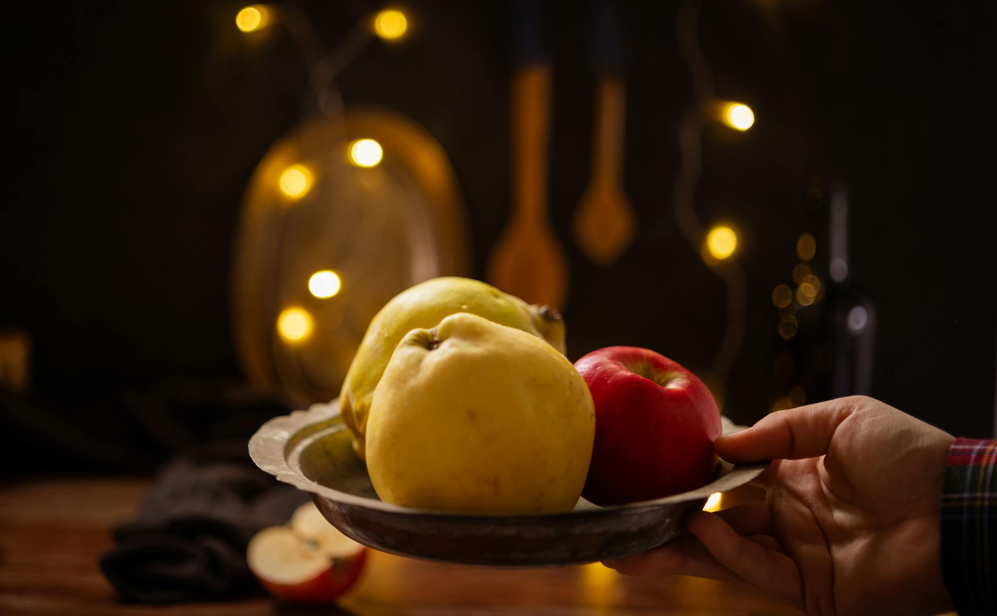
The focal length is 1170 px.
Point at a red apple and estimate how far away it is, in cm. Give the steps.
Position in the image: (646, 427)
Endpoints: (630, 347), (660, 496)
Size in pixels = √((660 − 630)² + (496 − 347)²) = 152 px
True size ≈ 7.3 cm
Distance from the camera = focal length × true size ÷ size in pixels = 1170 × 7.3 ÷ 152 = 56.2 cm
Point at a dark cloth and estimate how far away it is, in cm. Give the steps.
Position in the image: (198, 527)
Endpoints: (122, 593), (261, 472)
Size in pixels = √((261 − 122)² + (593 − 472)²) = 184 px
True size ≈ 14.1 cm
Distance from the camera = focal length × true size ÷ size in pixels = 1170 × 14.1 ÷ 184 = 89.7 cm
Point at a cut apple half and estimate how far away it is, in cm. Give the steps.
Position in the image: (305, 558)
Endpoints: (246, 552), (363, 564)
Size in pixels = √((363 − 246)² + (564 − 552)²) = 118 px
True size ≈ 8.1 cm
Distance from the camera = focal length × true size ÷ size in pixels = 1170 × 8.1 ÷ 118 = 80.3 cm
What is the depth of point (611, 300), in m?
1.283
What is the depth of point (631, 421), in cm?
55.3
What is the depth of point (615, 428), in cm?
55.5
